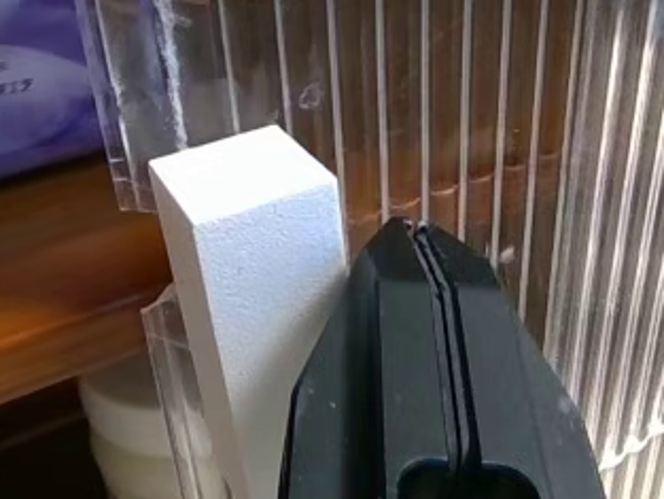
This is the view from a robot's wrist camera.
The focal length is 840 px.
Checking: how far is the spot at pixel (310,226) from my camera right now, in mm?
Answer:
~99 millimeters
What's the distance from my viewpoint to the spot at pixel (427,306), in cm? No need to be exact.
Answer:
~8 centimeters
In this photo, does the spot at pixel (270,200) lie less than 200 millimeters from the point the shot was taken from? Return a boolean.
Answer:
True
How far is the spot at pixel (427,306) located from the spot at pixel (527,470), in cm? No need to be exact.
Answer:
~2 centimeters
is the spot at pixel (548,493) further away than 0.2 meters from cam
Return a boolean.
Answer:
False
